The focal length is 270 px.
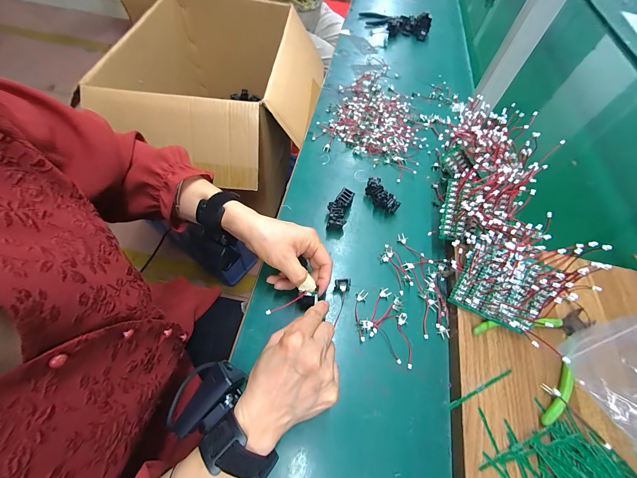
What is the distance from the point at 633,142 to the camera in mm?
685

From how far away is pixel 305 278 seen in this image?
30.8cm

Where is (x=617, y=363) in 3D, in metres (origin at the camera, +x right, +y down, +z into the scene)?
(0.337, 0.140, 0.306)

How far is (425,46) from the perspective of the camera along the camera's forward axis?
2.407ft

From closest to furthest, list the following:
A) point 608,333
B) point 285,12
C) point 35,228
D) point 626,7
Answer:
1. point 35,228
2. point 608,333
3. point 285,12
4. point 626,7

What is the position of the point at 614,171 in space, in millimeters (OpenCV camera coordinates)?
(739, -168, 677)

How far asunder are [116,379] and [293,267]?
186 millimetres

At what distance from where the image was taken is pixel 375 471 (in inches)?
10.71

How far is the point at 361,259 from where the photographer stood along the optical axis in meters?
0.39

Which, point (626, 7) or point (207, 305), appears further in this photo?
point (626, 7)

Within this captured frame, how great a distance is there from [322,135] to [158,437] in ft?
1.74

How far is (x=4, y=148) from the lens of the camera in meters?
0.19

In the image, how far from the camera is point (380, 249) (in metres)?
0.40

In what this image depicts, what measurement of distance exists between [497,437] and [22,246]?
42.7cm

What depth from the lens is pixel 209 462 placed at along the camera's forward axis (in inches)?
8.68

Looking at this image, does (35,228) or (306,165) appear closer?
(35,228)

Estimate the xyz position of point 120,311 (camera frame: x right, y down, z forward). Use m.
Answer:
(-0.169, 0.062, 0.232)

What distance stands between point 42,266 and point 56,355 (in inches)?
2.43

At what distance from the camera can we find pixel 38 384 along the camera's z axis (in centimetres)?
18.1

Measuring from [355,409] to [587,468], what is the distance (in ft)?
0.71

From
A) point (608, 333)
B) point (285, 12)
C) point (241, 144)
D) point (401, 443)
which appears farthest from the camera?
point (285, 12)

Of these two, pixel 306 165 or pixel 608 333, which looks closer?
pixel 608 333

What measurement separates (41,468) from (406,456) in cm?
29.5
